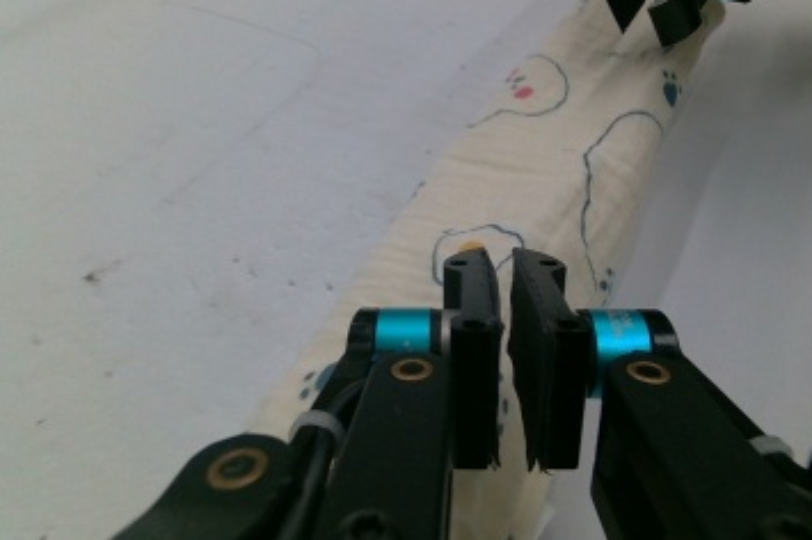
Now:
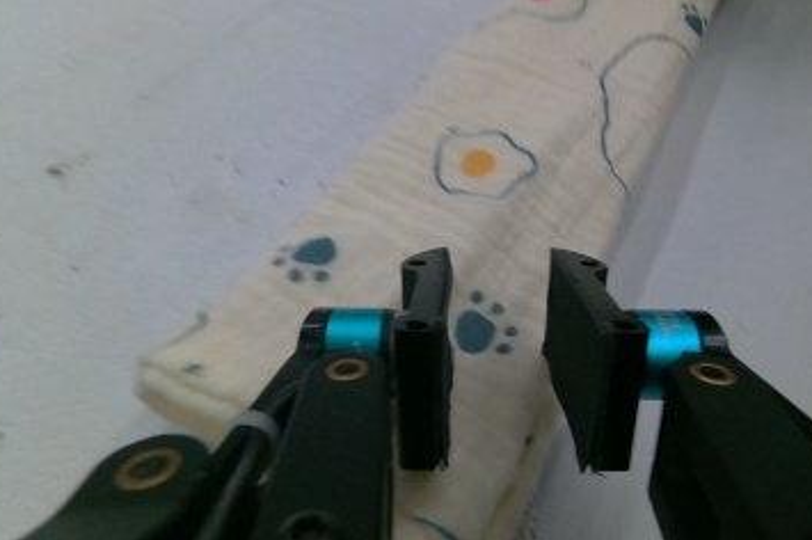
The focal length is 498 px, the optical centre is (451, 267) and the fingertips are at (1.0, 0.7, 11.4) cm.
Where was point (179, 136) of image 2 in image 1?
[199, 239]
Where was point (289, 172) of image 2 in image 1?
[299, 273]
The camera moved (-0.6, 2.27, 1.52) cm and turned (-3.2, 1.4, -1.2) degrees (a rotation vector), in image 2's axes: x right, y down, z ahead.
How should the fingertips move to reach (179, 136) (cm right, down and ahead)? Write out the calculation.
In image 1: (199, 239)
Lens distortion: small
With the camera's turn undone = (199, 239) rotated by (3.2, -1.4, 1.2) degrees = (183, 205)
Disparity in y = 205 - 136 = 69 px
Pixels from centre = 205 - 267 = -62 px
Depth = (focal length * move down - pixels from centre * move ahead) / disparity = (498 * 2.27 - (-62) * 1.52) / 69 = (1130.46 - (-94.24)) / 69 = 1224.7 / 69 = 17.7 cm
Right of the camera = (x - centre x) * depth / focal length = (179 - 451) * 17.7 / 498 = -9.7 cm
Down from the camera = (y - centre y) * depth / focal length = (136 - 267) * 17.7 / 498 = -4.7 cm
From the fingertips = (right, down, depth) - fingertips = (-9.7, -4.7, 17.7) - (1.0, 0.7, 11.4) = (-10.7, -5.4, 6.3) cm
Would the fingertips close on that exact spot? no
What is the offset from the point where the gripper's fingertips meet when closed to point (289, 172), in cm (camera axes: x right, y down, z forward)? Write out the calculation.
In image 1: (299, 273)
Lens distortion: small
With the camera's turn undone = (299, 273) rotated by (3.2, -1.4, 1.2) degrees = (286, 242)
Disparity in y = 242 - 172 = 70 px
Pixels from centre = 242 - 267 = -25 px
Depth = (focal length * move down - pixels from centre * move ahead) / disparity = (498 * 2.27 - (-25) * 1.52) / 70 = (1130.46 - (-38)) / 70 = 1168.46 / 70 = 16.7 cm
Right of the camera = (x - centre x) * depth / focal length = (289 - 451) * 16.7 / 498 = -5.4 cm
Down from the camera = (y - centre y) * depth / focal length = (172 - 267) * 16.7 / 498 = -3.2 cm
From the fingertips = (right, down, depth) - fingertips = (-5.4, -3.2, 16.7) - (1.0, 0.7, 11.4) = (-6.4, -3.9, 5.3) cm
Would the fingertips close on that exact spot? no
